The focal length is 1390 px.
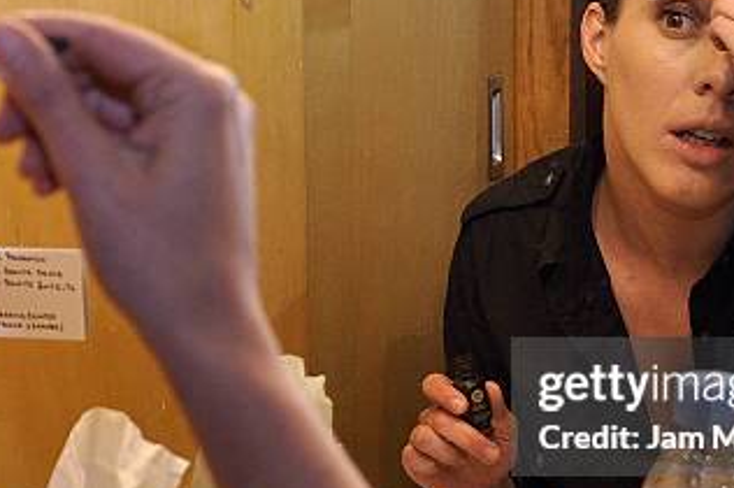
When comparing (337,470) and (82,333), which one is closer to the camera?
(337,470)

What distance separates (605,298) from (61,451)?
1.46 feet

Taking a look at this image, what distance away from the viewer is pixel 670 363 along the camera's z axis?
1022mm

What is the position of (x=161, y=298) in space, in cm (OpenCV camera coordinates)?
(-7, 2, 47)

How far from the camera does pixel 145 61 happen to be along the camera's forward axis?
0.49 m

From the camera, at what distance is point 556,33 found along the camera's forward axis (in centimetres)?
130

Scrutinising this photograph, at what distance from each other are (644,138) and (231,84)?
27.5 inches

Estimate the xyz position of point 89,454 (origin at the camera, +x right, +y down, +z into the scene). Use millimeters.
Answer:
(-189, 143, 949)

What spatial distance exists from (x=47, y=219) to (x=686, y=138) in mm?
497

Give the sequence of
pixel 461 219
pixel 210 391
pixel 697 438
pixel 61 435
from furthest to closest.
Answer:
pixel 461 219 → pixel 61 435 → pixel 697 438 → pixel 210 391

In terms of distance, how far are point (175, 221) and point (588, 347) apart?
0.66 meters

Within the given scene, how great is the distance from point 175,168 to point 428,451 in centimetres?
67

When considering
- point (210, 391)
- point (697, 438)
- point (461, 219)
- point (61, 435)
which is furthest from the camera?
point (461, 219)

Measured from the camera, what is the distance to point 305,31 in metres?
1.33

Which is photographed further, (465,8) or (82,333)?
(465,8)

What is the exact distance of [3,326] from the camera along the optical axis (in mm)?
1100

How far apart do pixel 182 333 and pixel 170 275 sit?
20 millimetres

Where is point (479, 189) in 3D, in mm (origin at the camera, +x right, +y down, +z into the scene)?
(105, -51, 1291)

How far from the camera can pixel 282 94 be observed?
130 centimetres

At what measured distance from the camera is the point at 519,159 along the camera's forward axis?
131 cm

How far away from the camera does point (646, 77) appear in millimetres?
1109

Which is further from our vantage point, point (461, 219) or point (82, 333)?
point (461, 219)

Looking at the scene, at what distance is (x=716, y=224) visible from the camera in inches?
43.8
